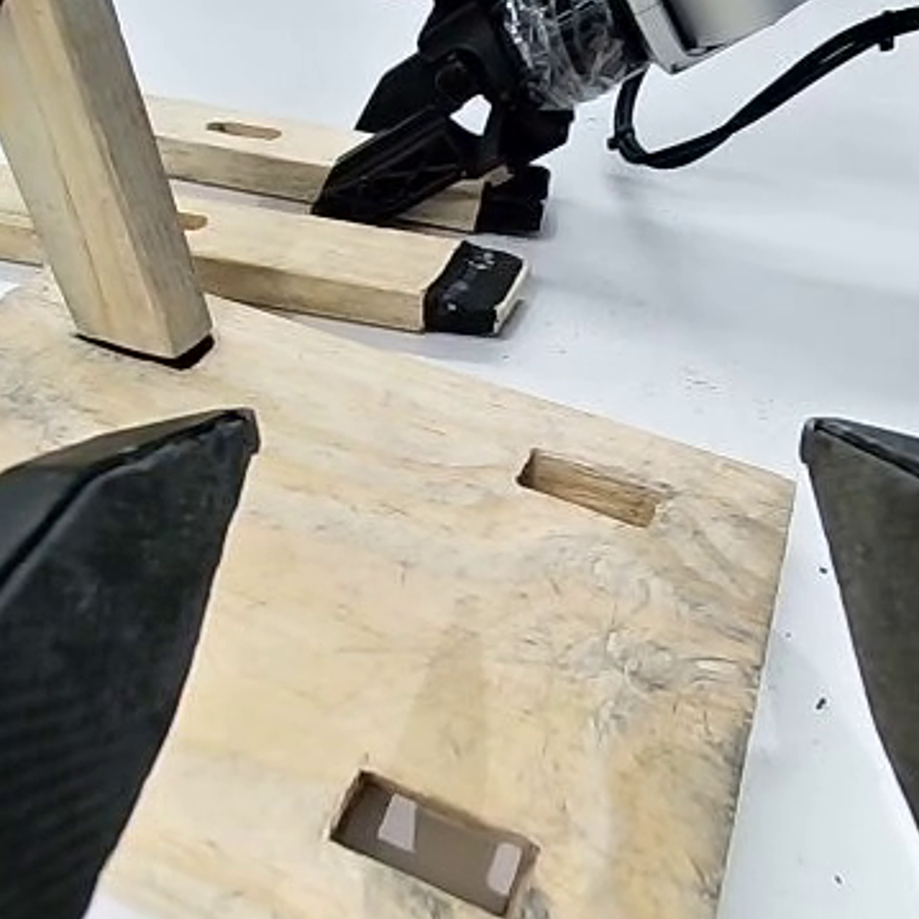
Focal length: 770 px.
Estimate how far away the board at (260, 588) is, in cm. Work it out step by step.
Physical span ≈ 14.7 cm
Edges: (159, 914), (338, 340)
Apparent span = √((338 − 159)² + (914 − 340)²) = 601 px
Distance = focal length × physical span ÷ apparent span = 770 × 14.7 ÷ 601 = 18.8 cm
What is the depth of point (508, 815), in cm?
14.4
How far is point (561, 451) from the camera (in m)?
0.21
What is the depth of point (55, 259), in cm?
21.7
